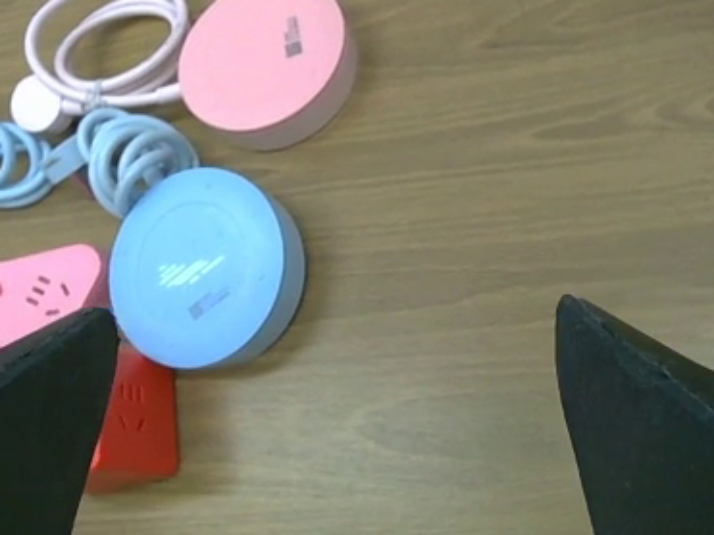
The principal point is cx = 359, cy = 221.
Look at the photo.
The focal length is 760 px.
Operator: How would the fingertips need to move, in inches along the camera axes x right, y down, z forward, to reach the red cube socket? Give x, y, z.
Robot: (-3.9, 3.4, 8.1)
